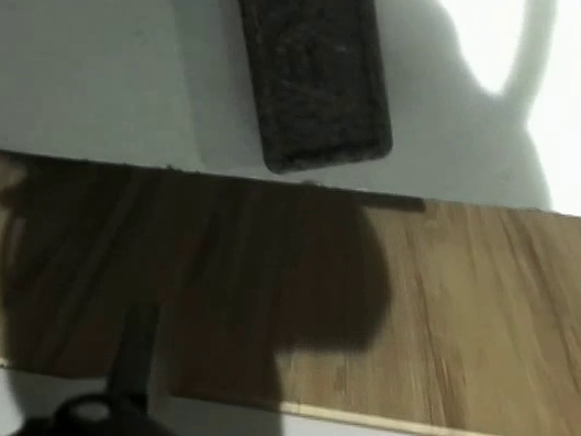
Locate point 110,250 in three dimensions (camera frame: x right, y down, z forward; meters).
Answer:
(-0.139, 0.025, 0.611)

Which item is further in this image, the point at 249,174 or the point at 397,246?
the point at 397,246

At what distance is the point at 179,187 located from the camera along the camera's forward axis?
732 millimetres

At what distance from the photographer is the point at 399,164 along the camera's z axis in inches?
13.26

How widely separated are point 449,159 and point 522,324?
289 mm

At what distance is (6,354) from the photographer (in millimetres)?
477

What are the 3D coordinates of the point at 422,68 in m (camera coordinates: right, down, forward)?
(0.053, -0.060, 0.332)

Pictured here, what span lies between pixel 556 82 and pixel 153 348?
0.250 m

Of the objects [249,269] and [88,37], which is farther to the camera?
[249,269]

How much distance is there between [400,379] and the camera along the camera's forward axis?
1.672ft

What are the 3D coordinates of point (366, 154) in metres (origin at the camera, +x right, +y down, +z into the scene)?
(0.030, -0.025, 0.325)

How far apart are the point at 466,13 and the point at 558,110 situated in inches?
2.13

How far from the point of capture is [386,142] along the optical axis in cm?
32.4

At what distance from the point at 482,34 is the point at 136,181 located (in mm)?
458

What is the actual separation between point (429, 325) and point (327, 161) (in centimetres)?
27.6

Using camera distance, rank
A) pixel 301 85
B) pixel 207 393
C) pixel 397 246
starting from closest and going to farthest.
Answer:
pixel 301 85
pixel 207 393
pixel 397 246

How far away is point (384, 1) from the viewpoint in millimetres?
327

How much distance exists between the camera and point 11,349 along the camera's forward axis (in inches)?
18.94

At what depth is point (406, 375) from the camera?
51.3 cm

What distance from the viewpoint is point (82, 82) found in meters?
0.342

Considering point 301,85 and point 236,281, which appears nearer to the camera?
point 301,85

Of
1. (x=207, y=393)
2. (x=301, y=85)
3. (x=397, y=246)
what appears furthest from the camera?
(x=397, y=246)

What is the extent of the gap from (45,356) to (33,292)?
0.076 meters
